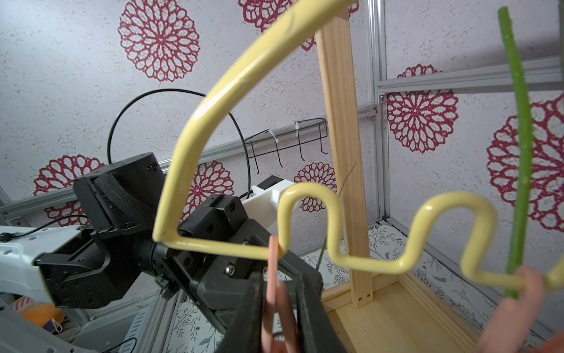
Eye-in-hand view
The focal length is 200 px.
**Estimate how much forward motion is left before the fingertips come level with the bright green stem at (351, 169).**
Around 250 millimeters

**gripper to the bright green stem at (351, 169): go left or go right?**
Right

